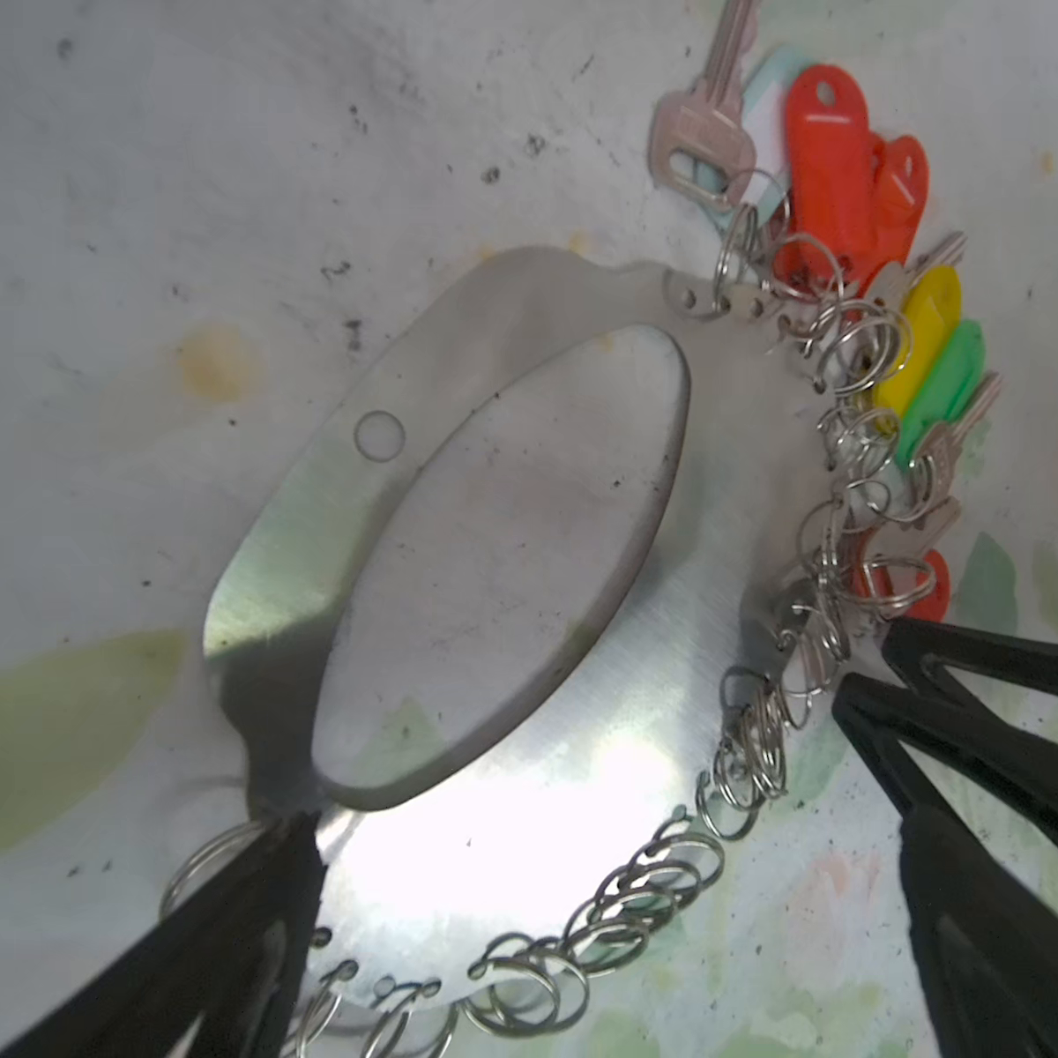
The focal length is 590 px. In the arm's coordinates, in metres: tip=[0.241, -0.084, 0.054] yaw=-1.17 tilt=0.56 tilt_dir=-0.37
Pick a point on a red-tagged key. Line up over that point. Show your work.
Red-tagged key: pixel (831, 163)
Spot straight below the gripper: (527, 735)
Gap right in the image ~ 0.074 m
Gap up in the image ~ 0.126 m
Image right, in the arm's axes = (cos(yaw), sin(yaw)) = (cos(-1.17), sin(-1.17)) = (0.390, -0.921)
Image up, in the arm's axes = (-sin(yaw), cos(yaw)) = (0.921, 0.390)
Move = gap right * image right + gap up * image up = 0.074 * (0.390, -0.921) + 0.126 * (0.921, 0.390) = (0.145, -0.019) m
New position = tip + move = (0.241, -0.084) + (0.145, -0.019) = (0.386, -0.103) m
Length of the move = sqrt(0.145**2 + (-0.019)**2) = 0.146 m
Already lined up (within 0.02 m)? 0.146 >= 0.02, so no
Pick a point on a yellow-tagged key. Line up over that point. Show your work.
Yellow-tagged key: pixel (931, 310)
Spot straight below the gripper: (527, 735)
Gap right in the image ~ 0.115 m
Gap up in the image ~ 0.098 m
Image right, in the arm's axes = (cos(yaw), sin(yaw)) = (cos(-1.17), sin(-1.17)) = (0.390, -0.921)
Image up, in the arm's axes = (-sin(yaw), cos(yaw)) = (0.921, 0.390)
Move = gap right * image right + gap up * image up = 0.115 * (0.390, -0.921) + 0.098 * (0.921, 0.390) = (0.135, -0.068) m
New position = tip + move = (0.241, -0.084) + (0.135, -0.068) = (0.376, -0.152) m
Length of the move = sqrt(0.135**2 + (-0.068)**2) = 0.151 m
Already lined up (within 0.02 m)? 0.151 >= 0.02, so no
